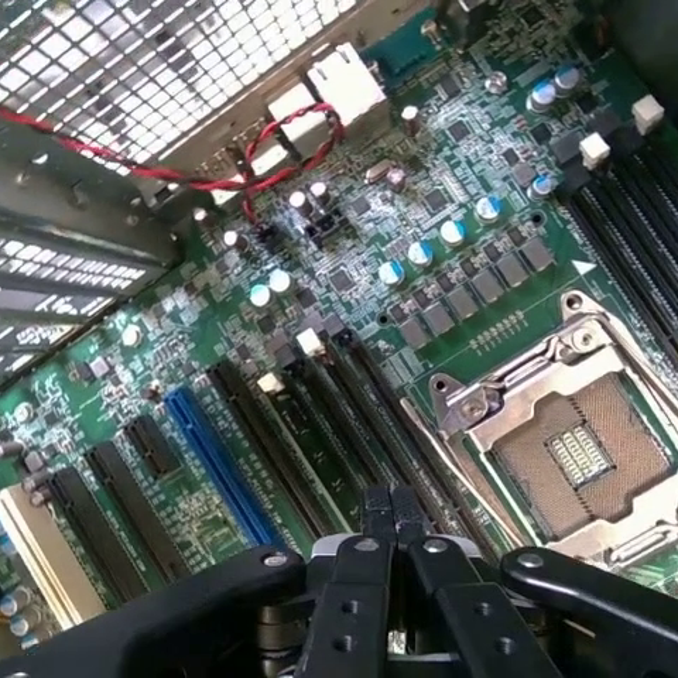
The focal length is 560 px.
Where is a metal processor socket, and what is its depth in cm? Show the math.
Location: (589, 437)
Edges: (513, 515), (667, 386)
Apparent size = sqrt((667 - 513)^2 + (515 - 386)^2) = 201 px
Physical size: about 6.9 cm
Depth = focal length * physical size / apparent size = 560 * 6.9 / 201 = 19.2 cm
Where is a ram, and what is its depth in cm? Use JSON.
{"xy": [319, 449], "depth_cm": 20.6}
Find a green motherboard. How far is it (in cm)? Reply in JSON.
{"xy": [362, 276], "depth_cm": 21.0}
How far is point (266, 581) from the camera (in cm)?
9.6
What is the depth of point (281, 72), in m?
0.179
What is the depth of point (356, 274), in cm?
21.0
